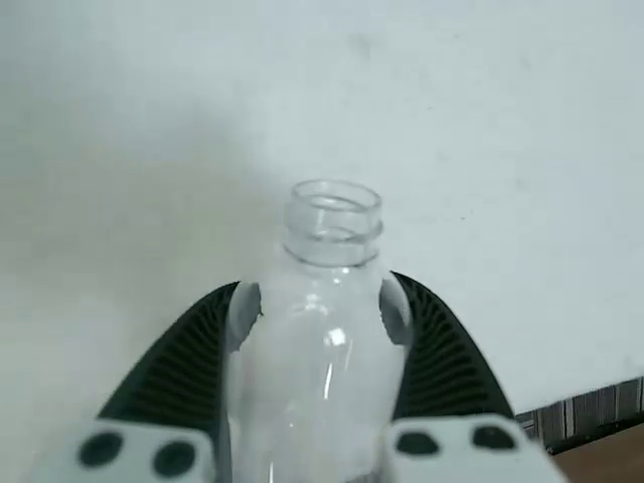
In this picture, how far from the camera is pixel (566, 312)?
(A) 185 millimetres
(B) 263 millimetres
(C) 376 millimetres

A

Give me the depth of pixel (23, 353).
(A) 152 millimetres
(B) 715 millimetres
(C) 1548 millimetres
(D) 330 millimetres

A

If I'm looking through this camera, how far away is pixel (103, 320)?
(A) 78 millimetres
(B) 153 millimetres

B

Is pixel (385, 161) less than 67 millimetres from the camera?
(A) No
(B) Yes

A

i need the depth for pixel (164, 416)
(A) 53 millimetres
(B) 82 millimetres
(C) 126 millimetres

B

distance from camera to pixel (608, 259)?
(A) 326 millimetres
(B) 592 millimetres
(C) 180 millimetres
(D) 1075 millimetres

C

